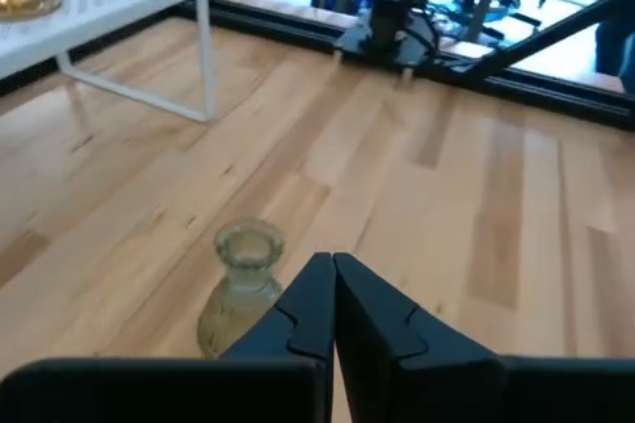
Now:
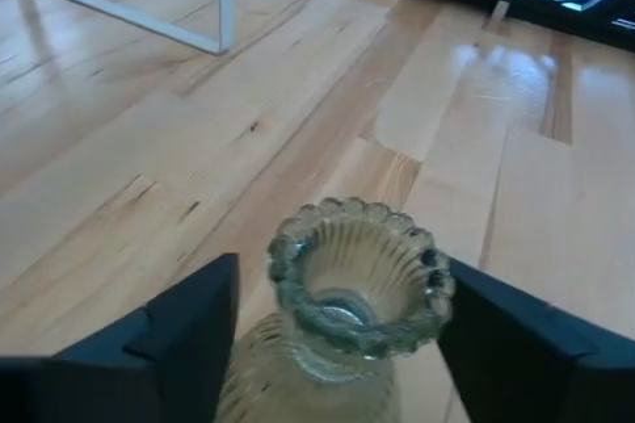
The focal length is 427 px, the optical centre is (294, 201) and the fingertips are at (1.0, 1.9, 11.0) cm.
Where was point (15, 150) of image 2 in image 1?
[85, 195]
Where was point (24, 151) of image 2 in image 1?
[90, 196]
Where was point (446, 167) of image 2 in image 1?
[347, 189]
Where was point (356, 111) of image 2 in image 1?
[294, 155]
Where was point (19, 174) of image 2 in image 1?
[90, 209]
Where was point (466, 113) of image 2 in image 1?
[367, 152]
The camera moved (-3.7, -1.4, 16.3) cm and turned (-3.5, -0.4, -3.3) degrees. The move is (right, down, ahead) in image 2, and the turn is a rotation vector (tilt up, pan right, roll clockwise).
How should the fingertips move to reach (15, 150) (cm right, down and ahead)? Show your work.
Same point in image 1: (85, 195)
Lens distortion: small
Corrected for the turn = (85, 195) rotated by (3.5, 0.4, 3.3) degrees = (89, 157)
Parallax in x = 89 - 15 = 74 px
Pixels from centre = 89 - 294 = -205 px
Depth = (focal length * move right - pixels from centre * move ahead) / parallax = (427 * (-3.7) - (-205) * 16.3) / 74 = (-1579.9 - (-3341.5)) / 74 = 1761.6 / 74 = 23.8 cm
Right of the camera: about -15.8 cm
Down from the camera: about -2.9 cm
From the fingertips = (right, down, depth) - fingertips = (-15.8, -2.9, 23.8) - (1.0, 1.9, 11.0) = (-16.8, -4.8, 12.8) cm
If I closed now, would that point be between the fingertips? no
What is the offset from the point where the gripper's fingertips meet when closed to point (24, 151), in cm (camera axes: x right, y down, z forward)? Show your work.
Same point in image 1: (90, 196)
Lens distortion: small
Corrected for the turn = (90, 196) rotated by (3.5, 0.4, 3.3) degrees = (94, 158)
Parallax in x = 94 - 24 = 70 px
Pixels from centre = 94 - 294 = -200 px
Depth = (focal length * move right - pixels from centre * move ahead) / parallax = (427 * (-3.7) - (-200) * 16.3) / 70 = (-1579.9 - (-3260)) / 70 = 1680.1 / 70 = 24.0 cm
Right of the camera: about -15.4 cm
Down from the camera: about -2.8 cm
From the fingertips = (right, down, depth) - fingertips = (-15.4, -2.8, 24.0) - (1.0, 1.9, 11.0) = (-16.4, -4.7, 13.0) cm
If I closed now, would that point be between the fingertips? no
